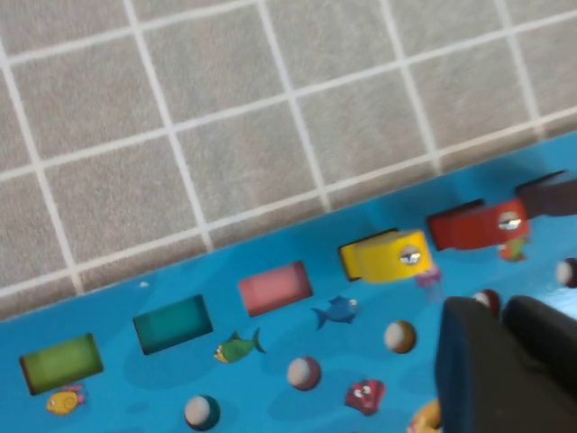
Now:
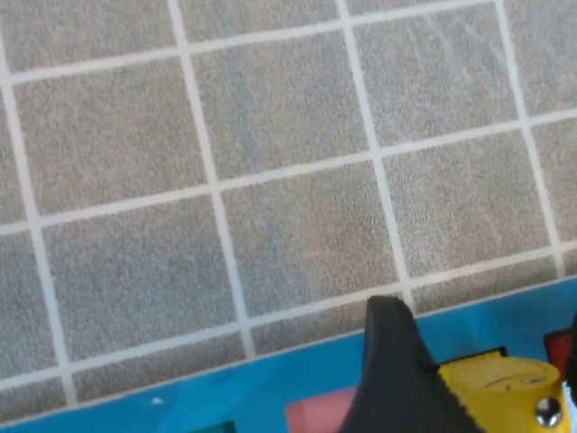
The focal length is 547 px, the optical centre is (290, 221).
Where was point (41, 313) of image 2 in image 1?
[50, 231]
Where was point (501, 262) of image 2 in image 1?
[391, 168]
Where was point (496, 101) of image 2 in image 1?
[379, 48]
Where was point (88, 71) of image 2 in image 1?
[66, 50]
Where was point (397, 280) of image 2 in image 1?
[315, 187]
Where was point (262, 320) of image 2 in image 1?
[217, 224]
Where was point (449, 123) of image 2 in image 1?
[345, 67]
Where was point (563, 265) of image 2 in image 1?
[440, 166]
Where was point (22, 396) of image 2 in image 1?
[43, 292]
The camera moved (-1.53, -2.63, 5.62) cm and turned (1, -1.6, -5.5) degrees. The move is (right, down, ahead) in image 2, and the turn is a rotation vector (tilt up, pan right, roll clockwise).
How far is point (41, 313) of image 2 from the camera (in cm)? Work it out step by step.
Match in image 1: (50, 231)
Lens distortion: small
Without the rotation = (50, 231) rotated by (-1, 1.6, 5.5) degrees = (68, 218)
Parallax in y = 218 − 313 = -95 px
Pixels from centre = 218 − 221 = -3 px
Depth = (focal length × move down − pixels from centre × move ahead) ÷ parallax = (547 × (-2.63) − (-3) × 5.62) ÷ (-95) = (-1438.61 − (-16.86)) ÷ (-95) = -1421.75 ÷ (-95) = 15.0 cm
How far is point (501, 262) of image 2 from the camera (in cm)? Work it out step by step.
Match in image 1: (391, 168)
Lens distortion: small
Without the rotation = (391, 168) rotated by (-1, 1.6, 5.5) degrees = (411, 188)
Parallax in x = 411 − 501 = -90 px
Pixels from centre = 411 − 290 = 121 px
Depth = (focal length × move right − pixels from centre × move ahead) ÷ parallax = (547 × (-1.53) − 121 × 5.62) ÷ (-90) = (-836.91 − 680.02) ÷ (-90) = -1516.93 ÷ (-90) = 16.9 cm
